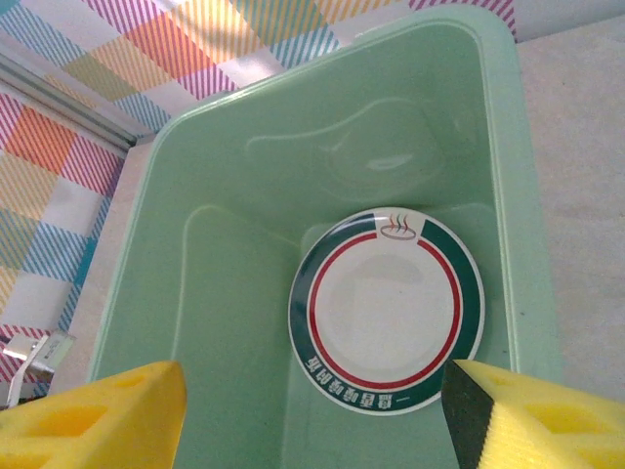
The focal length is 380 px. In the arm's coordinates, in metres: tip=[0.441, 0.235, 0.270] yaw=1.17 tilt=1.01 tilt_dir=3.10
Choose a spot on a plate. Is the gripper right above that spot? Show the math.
Plate: pixel (386, 311)
Going straight down, the gripper lands at: (477, 408)
Gap right in the image ~ -0.060 m
Gap up in the image ~ 0.081 m
Image right, in the arm's axes = (cos(yaw), sin(yaw)) = (cos(1.17), sin(1.17)) = (0.390, 0.921)
Image up, in the arm's axes = (-sin(yaw), cos(yaw)) = (-0.921, 0.390)
Move = gap right * image right + gap up * image up = -0.060 * (0.390, 0.921) + 0.081 * (-0.921, 0.390) = (-0.098, -0.024) m
Goal = tip + move = (0.441, 0.235) + (-0.098, -0.024) = (0.343, 0.211) m
Distance to move = sqrt((-0.098)**2 + (-0.024)**2) = 0.101 m
Lined up (within 0.02 m)? 0.101 >= 0.02, so no
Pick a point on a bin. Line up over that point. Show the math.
Bin: pixel (226, 293)
Going straight down, the gripper lands at: (477, 408)
Gap right in the image ~ -0.164 m
Gap up in the image ~ 0.089 m
Image right, in the arm's axes = (cos(yaw), sin(yaw)) = (cos(1.17), sin(1.17)) = (0.390, 0.921)
Image up, in the arm's axes = (-sin(yaw), cos(yaw)) = (-0.921, 0.390)
Move = gap right * image right + gap up * image up = -0.164 * (0.390, 0.921) + 0.089 * (-0.921, 0.390) = (-0.146, -0.116) m
Goal = tip + move = (0.441, 0.235) + (-0.146, -0.116) = (0.295, 0.119) m
Distance to move = sqrt((-0.146)**2 + (-0.116)**2) = 0.186 m
Lined up before the move (within 0.02 m)? 0.186 >= 0.02, so no
